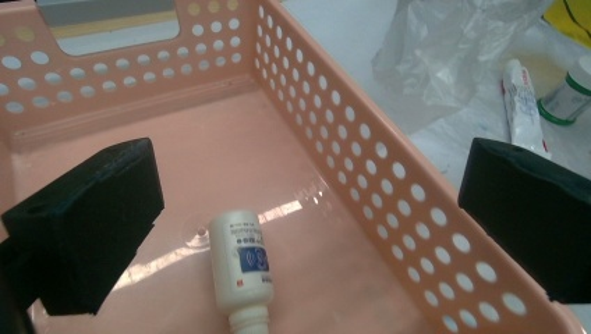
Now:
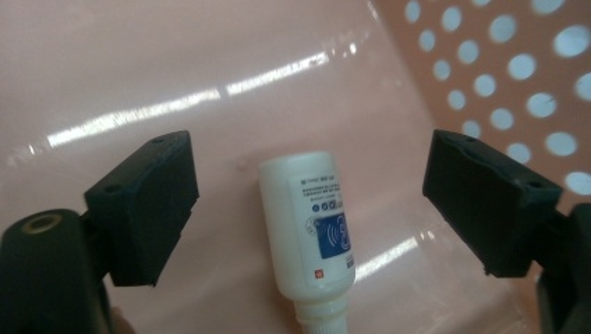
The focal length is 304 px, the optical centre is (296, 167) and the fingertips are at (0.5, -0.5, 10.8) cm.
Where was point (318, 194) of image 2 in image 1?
[241, 233]
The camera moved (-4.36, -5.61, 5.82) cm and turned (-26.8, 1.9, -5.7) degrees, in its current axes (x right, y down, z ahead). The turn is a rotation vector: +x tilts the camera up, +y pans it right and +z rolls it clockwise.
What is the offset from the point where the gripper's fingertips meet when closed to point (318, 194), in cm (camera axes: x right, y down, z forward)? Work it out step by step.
Same point in image 1: (241, 233)
Lens distortion: small
With the camera's turn undone = (241, 233) rotated by (26.8, -1.9, 5.7) degrees = (230, 82)
Shift in y = 82 - 194 = -112 px
Pixels from centre = 82 - 167 = -85 px
Depth = (focal length * move down - pixels from centre * move ahead) / shift = (304 * (-5.61) - (-85) * 5.82) / (-112) = (-1705.44 - (-494.7)) / (-112) = -1210.74 / (-112) = 10.8 cm
Right of the camera = (x - centre x) * depth / focal length = (318 - 296) * 10.8 / 304 = 0.8 cm
Down from the camera = (y - centre y) * depth / focal length = (194 - 167) * 10.8 / 304 = 1.0 cm
Offset = (right, down, depth) - fingertips = (0.8, 1.0, 10.8) - (0.5, -0.5, 10.8) = (0.3, 1.5, 0.0) cm
Would closing now pinch that exact spot? maybe
